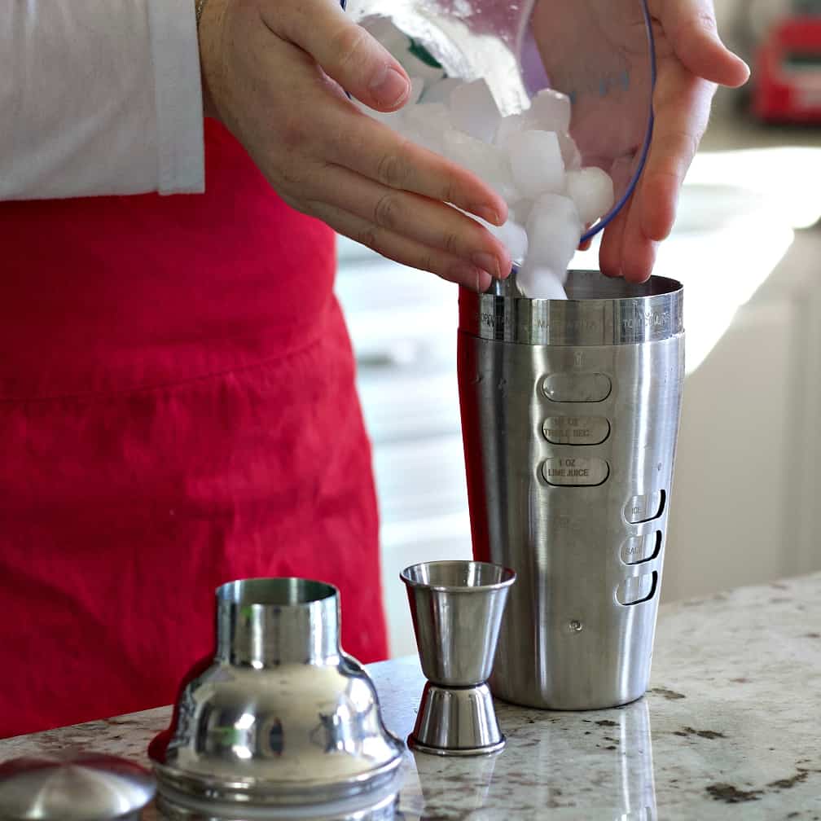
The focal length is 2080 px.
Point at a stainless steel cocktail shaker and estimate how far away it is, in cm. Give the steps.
Location: (573, 478)
Opposite edges: (573, 274), (573, 708)
Span in pixels = 708 - 274 = 434 px
Actual span ≈ 17.3 cm
Distance from the camera = focal length · actual span / span in pixels = 2080 · 17.3 / 434 = 82.9 cm
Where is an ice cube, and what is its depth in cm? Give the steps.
Location: (552, 232)
Opposite edges: (549, 268), (557, 195)
Span in pixels = √((557 - 549)² + (268 - 195)²) = 73 px
Actual span ≈ 3.0 cm
Distance from the camera = focal length · actual span / span in pixels = 2080 · 3.0 / 73 = 85.5 cm
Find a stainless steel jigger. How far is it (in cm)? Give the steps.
Location: (457, 653)
Opposite edges: (455, 753), (457, 561)
Span in pixels = √((457 - 455)² + (753 - 561)²) = 192 px
Actual span ≈ 7.3 cm
Distance from the camera = focal length · actual span / span in pixels = 2080 · 7.3 / 192 = 79.1 cm
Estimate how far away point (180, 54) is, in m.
0.887
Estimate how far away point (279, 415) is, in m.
1.066
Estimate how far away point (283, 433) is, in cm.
106.9
